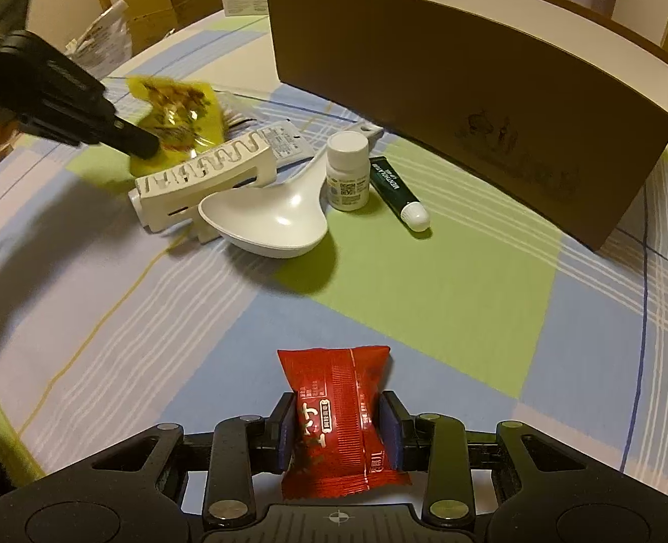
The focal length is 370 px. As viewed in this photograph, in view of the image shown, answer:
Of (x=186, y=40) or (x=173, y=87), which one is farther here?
(x=186, y=40)

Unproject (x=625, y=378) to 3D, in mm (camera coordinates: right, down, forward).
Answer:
(162, 54, 157)

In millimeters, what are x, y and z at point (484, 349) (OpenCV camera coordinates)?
(75, 37, 174)

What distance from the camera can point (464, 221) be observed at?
22.6 centimetres

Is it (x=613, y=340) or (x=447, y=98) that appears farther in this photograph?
(x=447, y=98)

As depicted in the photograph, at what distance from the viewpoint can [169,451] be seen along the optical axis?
7.1cm

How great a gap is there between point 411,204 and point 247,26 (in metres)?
0.465

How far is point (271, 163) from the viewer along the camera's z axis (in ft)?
0.714

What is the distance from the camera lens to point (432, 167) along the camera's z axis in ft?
0.846

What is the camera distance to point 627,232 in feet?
0.718

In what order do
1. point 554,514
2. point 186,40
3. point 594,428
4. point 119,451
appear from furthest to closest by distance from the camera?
point 186,40
point 594,428
point 119,451
point 554,514

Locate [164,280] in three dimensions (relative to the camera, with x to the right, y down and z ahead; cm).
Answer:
(-9.9, 0.3, 20.7)

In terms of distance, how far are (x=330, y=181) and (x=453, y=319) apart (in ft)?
0.345

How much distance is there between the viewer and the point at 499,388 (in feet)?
0.530

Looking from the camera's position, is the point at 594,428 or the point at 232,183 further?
the point at 232,183

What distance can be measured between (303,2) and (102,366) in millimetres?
297

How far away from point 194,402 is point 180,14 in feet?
4.128

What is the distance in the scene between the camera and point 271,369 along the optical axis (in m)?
0.172

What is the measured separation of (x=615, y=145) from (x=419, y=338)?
0.154 metres

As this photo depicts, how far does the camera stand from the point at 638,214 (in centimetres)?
22.9

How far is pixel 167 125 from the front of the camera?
0.871ft

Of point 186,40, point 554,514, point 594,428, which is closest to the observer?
point 554,514

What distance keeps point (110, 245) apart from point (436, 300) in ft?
0.695
